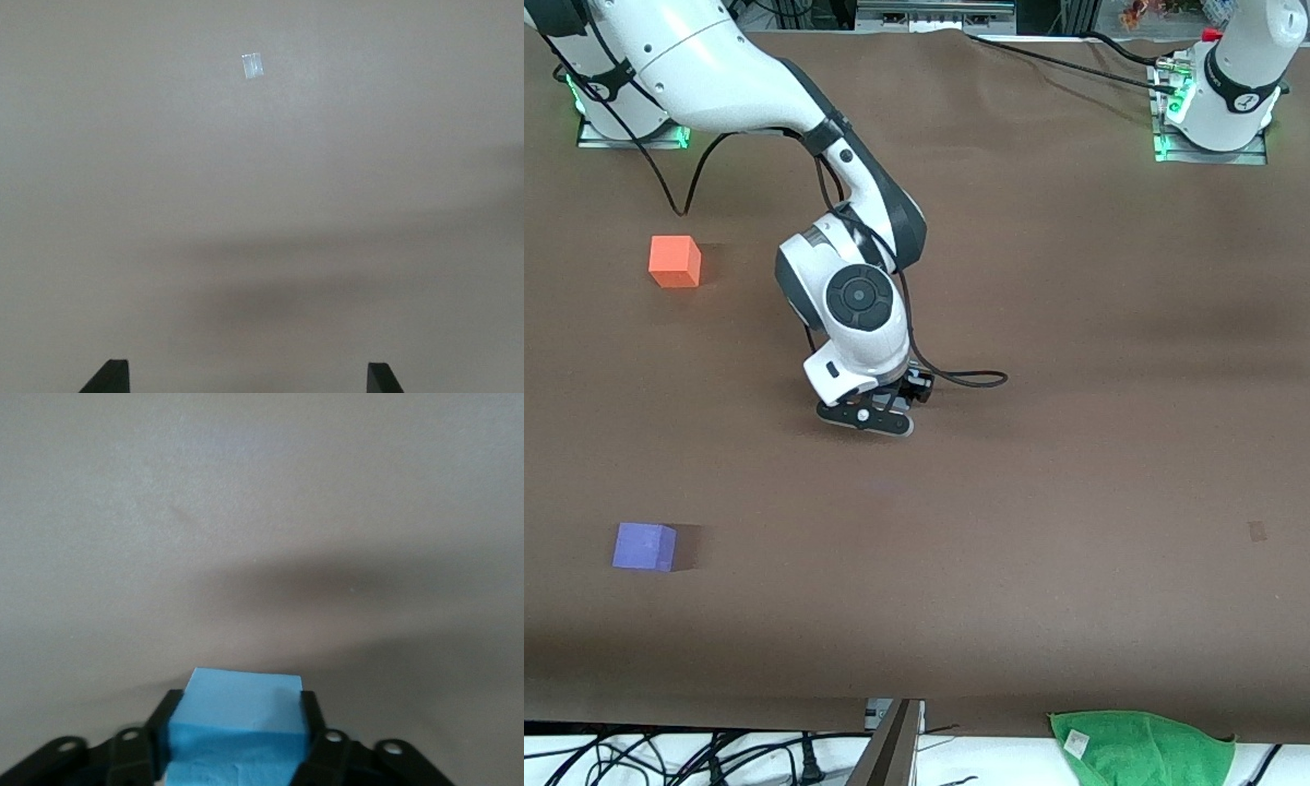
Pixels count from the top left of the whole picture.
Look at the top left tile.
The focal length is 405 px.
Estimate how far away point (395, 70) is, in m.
0.528
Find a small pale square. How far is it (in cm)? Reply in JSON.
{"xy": [251, 65], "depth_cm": 53.4}
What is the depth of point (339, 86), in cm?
53.5
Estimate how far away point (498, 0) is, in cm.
50.6
